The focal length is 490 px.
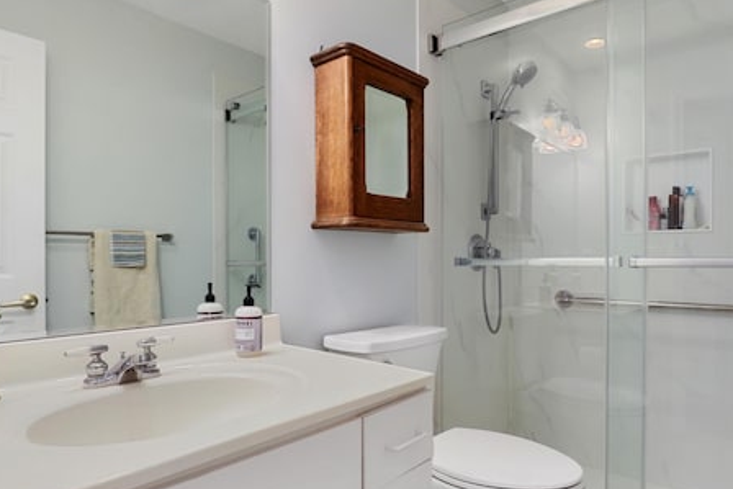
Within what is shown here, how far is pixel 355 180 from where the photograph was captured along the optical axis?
1472mm

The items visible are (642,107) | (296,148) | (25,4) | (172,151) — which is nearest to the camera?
(25,4)

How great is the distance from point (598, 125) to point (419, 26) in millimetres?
856

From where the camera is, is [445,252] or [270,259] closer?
[270,259]

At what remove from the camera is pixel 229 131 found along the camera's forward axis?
1.32m

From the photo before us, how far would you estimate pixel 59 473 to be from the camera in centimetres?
56

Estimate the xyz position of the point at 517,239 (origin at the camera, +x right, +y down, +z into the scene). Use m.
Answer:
(0.68, -0.02, 2.15)

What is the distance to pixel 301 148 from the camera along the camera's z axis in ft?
4.93

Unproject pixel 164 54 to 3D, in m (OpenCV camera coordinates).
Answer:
(-0.49, -0.46, 1.21)

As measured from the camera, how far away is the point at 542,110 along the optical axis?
7.11 ft

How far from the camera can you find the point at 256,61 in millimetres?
1386

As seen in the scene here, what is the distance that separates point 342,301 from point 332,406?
843 millimetres

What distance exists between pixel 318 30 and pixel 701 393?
2.12 meters

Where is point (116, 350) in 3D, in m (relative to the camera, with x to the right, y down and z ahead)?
(-0.54, 0.23, 1.07)

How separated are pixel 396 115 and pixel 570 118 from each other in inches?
35.5

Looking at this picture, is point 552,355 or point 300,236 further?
point 552,355

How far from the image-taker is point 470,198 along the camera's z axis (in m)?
2.18

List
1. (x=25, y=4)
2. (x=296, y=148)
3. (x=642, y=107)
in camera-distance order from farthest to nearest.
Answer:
(x=642, y=107) → (x=296, y=148) → (x=25, y=4)

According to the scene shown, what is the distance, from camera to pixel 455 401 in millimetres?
2068

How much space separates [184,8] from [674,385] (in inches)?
92.0

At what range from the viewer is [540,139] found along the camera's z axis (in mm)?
2182

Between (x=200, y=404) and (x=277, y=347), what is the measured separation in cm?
31

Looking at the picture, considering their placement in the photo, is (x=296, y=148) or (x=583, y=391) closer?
(x=296, y=148)
